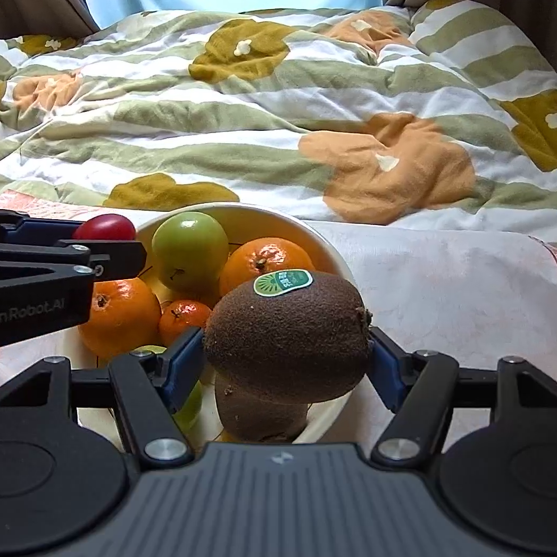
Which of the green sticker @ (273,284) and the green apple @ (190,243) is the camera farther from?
The green apple.

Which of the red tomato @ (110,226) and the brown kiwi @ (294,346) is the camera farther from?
The red tomato.

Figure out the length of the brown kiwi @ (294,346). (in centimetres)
Approximately 5.2 cm.

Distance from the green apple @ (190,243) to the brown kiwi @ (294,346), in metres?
Approximately 0.152 m.

